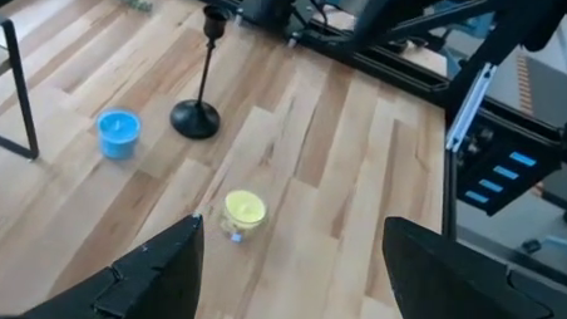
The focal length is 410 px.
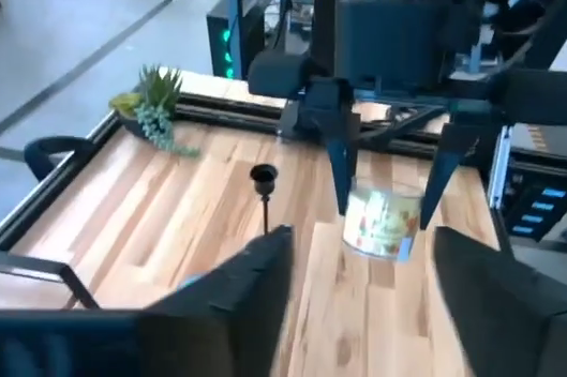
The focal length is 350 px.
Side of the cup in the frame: right.
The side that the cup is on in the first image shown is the left.
